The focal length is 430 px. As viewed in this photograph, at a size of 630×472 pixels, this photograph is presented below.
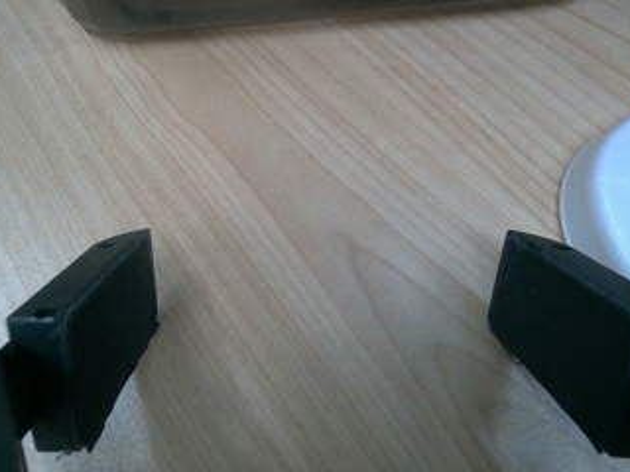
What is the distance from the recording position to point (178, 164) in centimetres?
12.0

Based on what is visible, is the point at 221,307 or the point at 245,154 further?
the point at 245,154

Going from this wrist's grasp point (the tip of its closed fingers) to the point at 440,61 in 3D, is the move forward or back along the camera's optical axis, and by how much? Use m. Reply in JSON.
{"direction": "forward", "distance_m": 0.033}

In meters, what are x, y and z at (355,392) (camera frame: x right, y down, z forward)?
(0.009, 0.034, 0.094)

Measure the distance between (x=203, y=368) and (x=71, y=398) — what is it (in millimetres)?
38

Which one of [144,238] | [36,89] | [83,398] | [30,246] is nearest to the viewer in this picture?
[83,398]

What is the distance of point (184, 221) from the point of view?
0.366 ft

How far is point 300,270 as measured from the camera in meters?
0.11

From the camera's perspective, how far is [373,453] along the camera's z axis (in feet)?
0.29

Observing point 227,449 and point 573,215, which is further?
point 573,215

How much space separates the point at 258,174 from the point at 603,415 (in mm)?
91

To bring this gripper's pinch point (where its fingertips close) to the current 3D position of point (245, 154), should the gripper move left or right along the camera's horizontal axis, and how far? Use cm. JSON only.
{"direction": "left", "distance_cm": 2.0}

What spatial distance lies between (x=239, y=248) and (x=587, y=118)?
0.11 m

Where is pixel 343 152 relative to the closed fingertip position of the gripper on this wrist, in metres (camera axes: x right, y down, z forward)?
(0.008, -0.031, 0.013)

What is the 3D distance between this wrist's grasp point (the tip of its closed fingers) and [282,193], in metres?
0.02

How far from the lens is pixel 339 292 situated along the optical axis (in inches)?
4.14

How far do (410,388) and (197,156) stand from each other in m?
0.08

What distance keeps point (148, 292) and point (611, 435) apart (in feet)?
0.26

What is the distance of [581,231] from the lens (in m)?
0.11

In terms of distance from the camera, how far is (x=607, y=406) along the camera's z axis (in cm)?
6.6

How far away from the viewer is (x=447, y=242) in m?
0.11

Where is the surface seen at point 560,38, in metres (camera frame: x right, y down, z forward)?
(0.084, -0.069, 0.154)

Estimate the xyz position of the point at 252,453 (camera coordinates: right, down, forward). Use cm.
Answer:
(-1.3, 4.5, 8.7)

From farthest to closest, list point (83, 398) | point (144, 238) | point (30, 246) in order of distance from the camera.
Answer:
point (30, 246)
point (144, 238)
point (83, 398)

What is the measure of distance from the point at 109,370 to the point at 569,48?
170mm

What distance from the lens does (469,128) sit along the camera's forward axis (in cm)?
13.2

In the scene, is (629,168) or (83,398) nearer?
(83,398)
